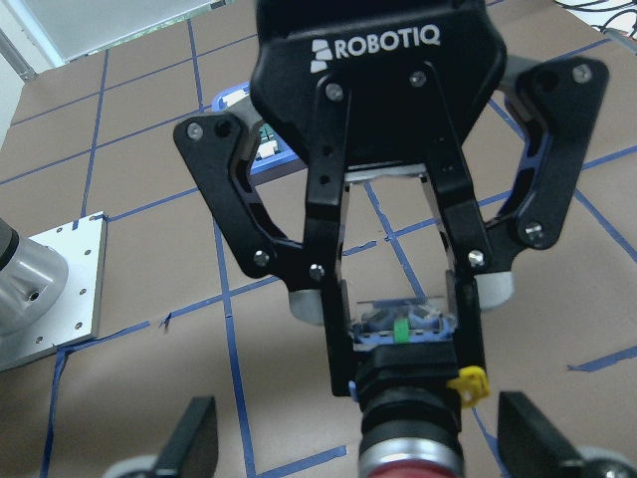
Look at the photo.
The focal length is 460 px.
**Out of pixel (315, 418) and pixel (571, 461), which one is the farther away?**
pixel (315, 418)

**Out of pixel (265, 70) and pixel (57, 197), which one is the farther away?**
pixel (57, 197)

**Out of pixel (13, 438) and pixel (400, 144), which one is the farther away?**
pixel (13, 438)

**Looking at this photo, what's the depth of pixel (172, 326)?**
24.3 in

**What is the direct line distance between pixel (57, 197) and pixel (265, 70)?**
33.9 in

**I'd like to know the distance between pixel (13, 438) and pixel (571, 461).**
26.1 in

